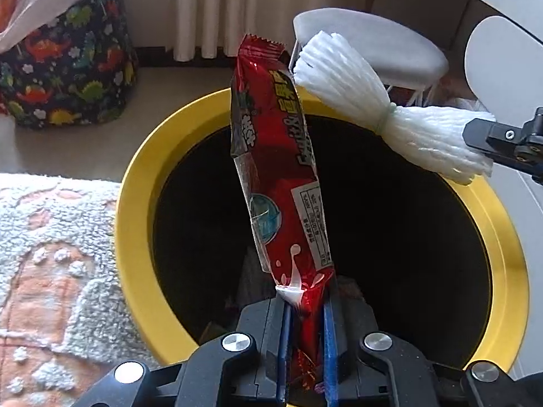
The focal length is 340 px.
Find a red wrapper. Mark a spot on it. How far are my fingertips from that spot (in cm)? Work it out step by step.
Where the fingertips would meet: at (301, 285), depth ≈ 13.1 cm
Red wrapper: at (280, 174), depth ≈ 10.5 cm
Forward = object depth − fingertip depth = 10.5 − 13.1 = -2.6 cm
Right of the fingertips ≈ -0.6 cm
Down from the fingertips ≈ -4.1 cm
Straight-line distance = √(forward² + right² + down²) = √((-2.6)² + (-0.6)² + (-4.1)²) = 4.9 cm
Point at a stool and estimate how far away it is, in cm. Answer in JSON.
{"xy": [376, 40], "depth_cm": 64.3}
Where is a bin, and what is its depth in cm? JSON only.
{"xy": [507, 242], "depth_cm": 21.5}
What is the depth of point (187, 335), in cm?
13.1
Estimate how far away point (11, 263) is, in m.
0.159
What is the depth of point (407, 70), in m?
0.587
